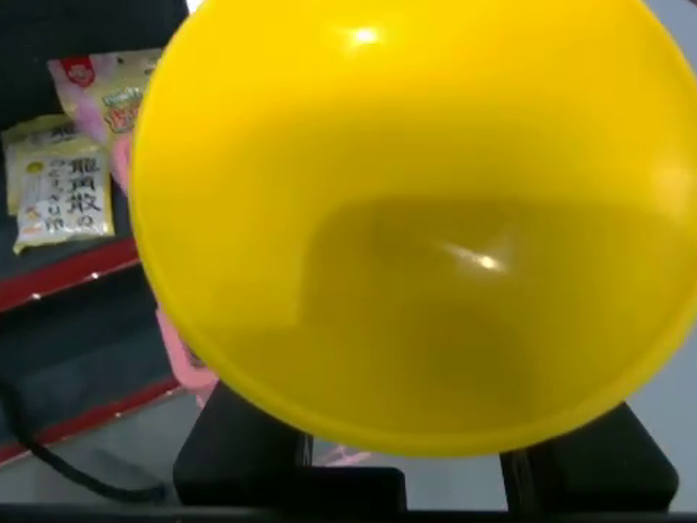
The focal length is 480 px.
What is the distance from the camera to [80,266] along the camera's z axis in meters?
0.674

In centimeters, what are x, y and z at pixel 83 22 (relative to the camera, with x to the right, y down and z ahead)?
(-38.9, -35.0, 69.9)

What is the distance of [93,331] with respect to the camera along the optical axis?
3.260 feet

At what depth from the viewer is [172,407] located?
100.0 centimetres

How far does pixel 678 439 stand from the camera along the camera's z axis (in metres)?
1.008

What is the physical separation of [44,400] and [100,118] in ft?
2.022

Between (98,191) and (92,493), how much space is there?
0.597m

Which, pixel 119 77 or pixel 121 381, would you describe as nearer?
pixel 119 77

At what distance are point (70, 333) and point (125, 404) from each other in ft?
0.638

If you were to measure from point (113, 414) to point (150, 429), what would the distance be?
7.6 centimetres

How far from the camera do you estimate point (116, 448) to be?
950 millimetres

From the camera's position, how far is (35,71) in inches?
28.61

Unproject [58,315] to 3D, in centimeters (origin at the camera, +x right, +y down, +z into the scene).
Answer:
(-61.5, 11.7, 100.9)

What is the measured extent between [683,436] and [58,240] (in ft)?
4.082

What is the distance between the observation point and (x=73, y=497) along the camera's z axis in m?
0.906

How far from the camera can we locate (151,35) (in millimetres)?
749

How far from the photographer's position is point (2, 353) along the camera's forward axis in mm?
968

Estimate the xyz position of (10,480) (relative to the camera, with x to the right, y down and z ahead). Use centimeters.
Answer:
(-64.7, 41.9, 91.1)

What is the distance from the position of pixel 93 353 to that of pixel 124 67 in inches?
24.36
